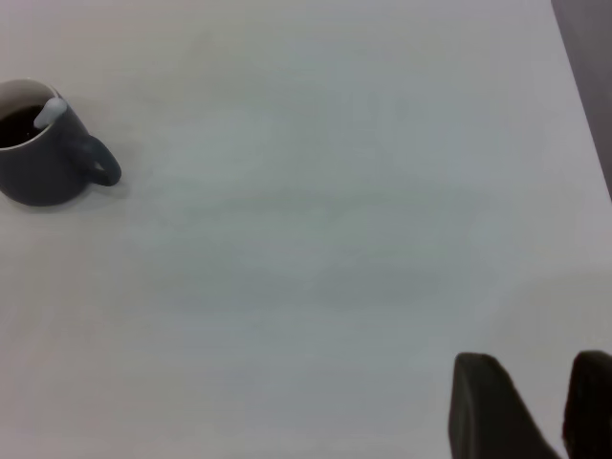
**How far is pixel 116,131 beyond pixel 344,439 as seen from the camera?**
About 14.2cm.

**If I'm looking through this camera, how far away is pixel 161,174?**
About 57.0cm from the camera.

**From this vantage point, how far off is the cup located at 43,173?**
That's 52.3cm.

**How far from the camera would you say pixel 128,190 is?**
Looks like 56.0cm.

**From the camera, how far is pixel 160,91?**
It's about 62.1cm away.

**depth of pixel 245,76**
63.4cm from the camera.

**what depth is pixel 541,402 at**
Approximately 46.9cm.

